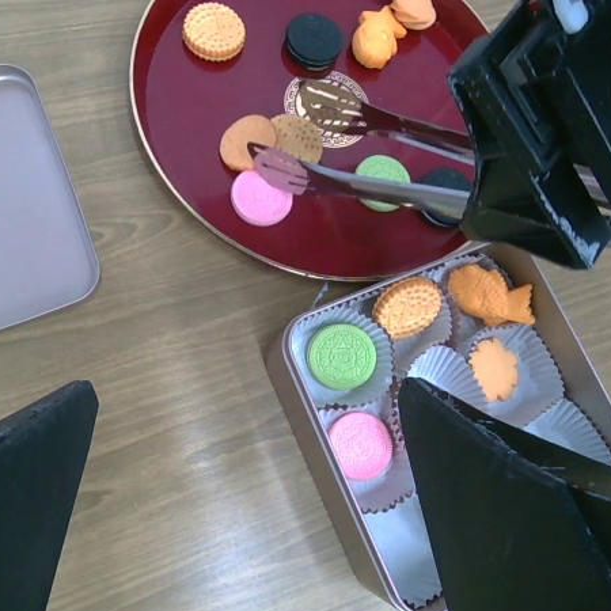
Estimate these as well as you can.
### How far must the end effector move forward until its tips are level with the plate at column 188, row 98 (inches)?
about 12 inches

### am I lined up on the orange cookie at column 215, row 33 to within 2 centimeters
no

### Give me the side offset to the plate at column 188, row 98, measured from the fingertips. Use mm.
left by 44 millimeters

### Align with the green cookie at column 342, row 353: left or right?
right

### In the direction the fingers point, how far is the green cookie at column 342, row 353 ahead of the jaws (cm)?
about 13 centimeters

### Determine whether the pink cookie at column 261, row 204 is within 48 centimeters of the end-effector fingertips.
yes

